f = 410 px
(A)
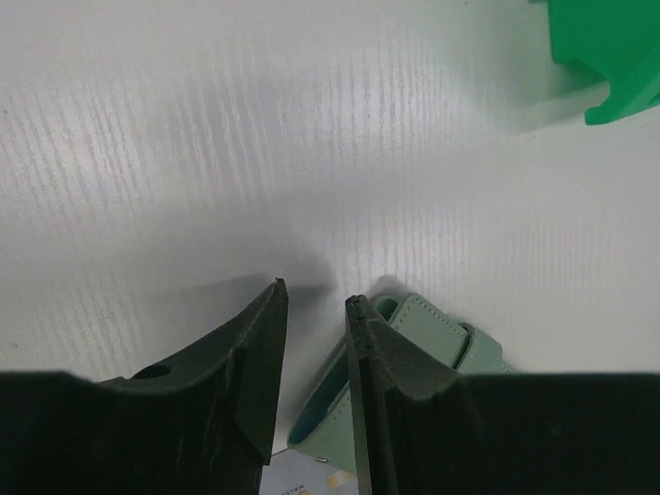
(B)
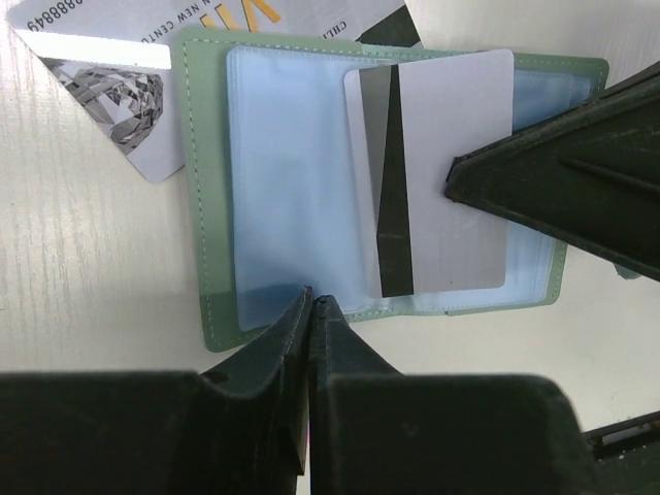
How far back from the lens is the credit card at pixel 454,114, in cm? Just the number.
13.8
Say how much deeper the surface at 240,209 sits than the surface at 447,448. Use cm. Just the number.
10.1
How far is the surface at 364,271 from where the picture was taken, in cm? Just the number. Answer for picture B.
15.5
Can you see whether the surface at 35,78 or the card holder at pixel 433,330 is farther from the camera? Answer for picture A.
card holder at pixel 433,330
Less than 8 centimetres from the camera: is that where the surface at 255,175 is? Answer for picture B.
no
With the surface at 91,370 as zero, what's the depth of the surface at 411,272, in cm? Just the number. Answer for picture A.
2.8
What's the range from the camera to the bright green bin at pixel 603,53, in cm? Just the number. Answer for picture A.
14.3
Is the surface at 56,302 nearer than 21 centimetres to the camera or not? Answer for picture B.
yes
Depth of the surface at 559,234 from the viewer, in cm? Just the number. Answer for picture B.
13.1
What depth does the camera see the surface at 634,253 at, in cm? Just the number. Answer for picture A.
20.9
